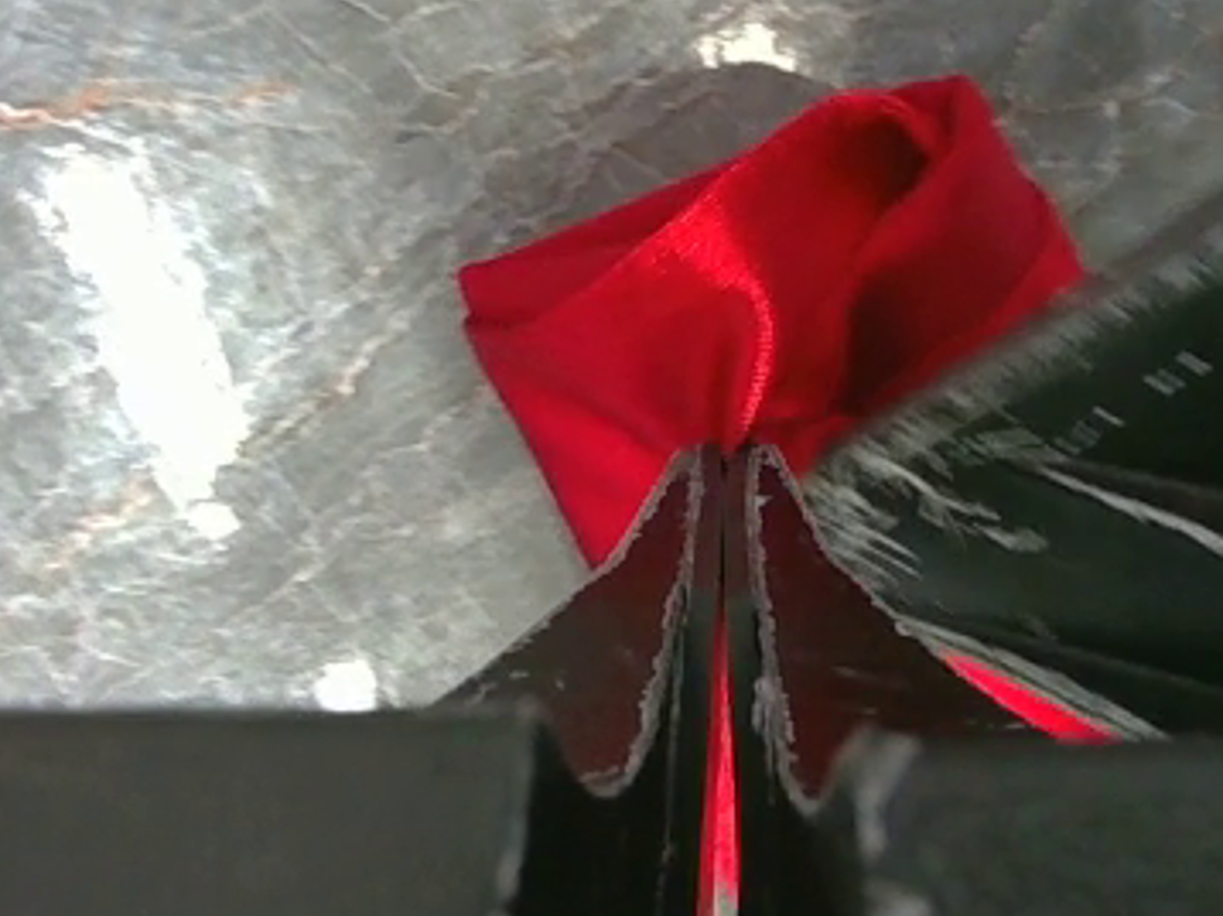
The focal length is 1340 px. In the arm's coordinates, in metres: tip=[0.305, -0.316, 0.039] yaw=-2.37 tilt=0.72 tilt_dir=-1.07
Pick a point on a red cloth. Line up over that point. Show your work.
Red cloth: pixel (784, 292)
Going straight down, the gripper lands at: (679, 414)
Offset right in the picture ≈ 0.007 m
Offset up in the picture ≈ 0.021 m
Picture right, in the arm's axes = (cos(yaw), sin(yaw)) = (cos(-2.37), sin(-2.37)) = (-0.717, -0.697)
Picture up, in the arm's axes = (-sin(yaw), cos(yaw)) = (0.697, -0.717)
Move = offset right × picture right + offset up × picture up = 0.007 × (-0.717, -0.697) + 0.021 × (0.697, -0.717) = (0.010, -0.020) m
Goal = tip + move = (0.305, -0.316) + (0.010, -0.020) = (0.315, -0.336) m
Length of the move = √(0.010² + (-0.020)²) = 0.022 m
Lined up already (within 0.02 m)? 0.022 ≥ 0.02, so no
